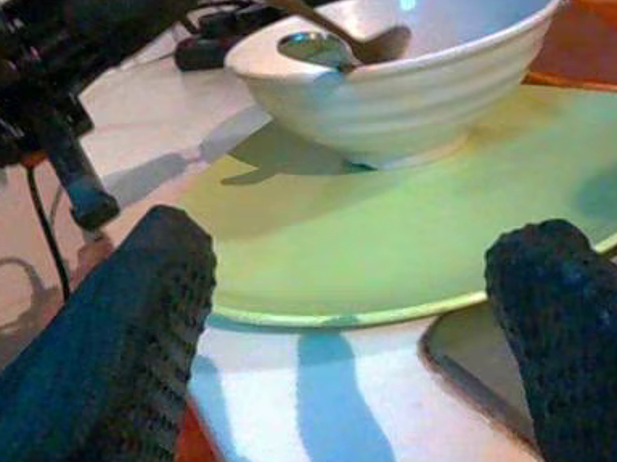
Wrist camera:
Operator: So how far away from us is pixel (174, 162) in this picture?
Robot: From the viewpoint of this photo, pixel (174, 162) is 0.418 metres away.
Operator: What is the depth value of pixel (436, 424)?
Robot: By my estimate, pixel (436, 424) is 0.176 metres from the camera.
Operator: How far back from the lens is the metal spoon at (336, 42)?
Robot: The distance from the camera to the metal spoon at (336, 42) is 0.233 metres.
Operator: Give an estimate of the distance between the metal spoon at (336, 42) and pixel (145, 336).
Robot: The vector from the metal spoon at (336, 42) to pixel (145, 336) has a length of 0.183 metres.
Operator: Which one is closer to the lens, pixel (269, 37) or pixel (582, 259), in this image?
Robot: Of pixel (269, 37) and pixel (582, 259), the shallower in depth is pixel (582, 259).
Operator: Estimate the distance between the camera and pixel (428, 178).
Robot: The camera is separated from pixel (428, 178) by 0.284 metres.
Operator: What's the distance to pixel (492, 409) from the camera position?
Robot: The range from the camera to pixel (492, 409) is 0.173 metres.
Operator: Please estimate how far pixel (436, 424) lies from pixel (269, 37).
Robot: The real-world distance between pixel (436, 424) and pixel (269, 37) is approximately 0.232 metres.
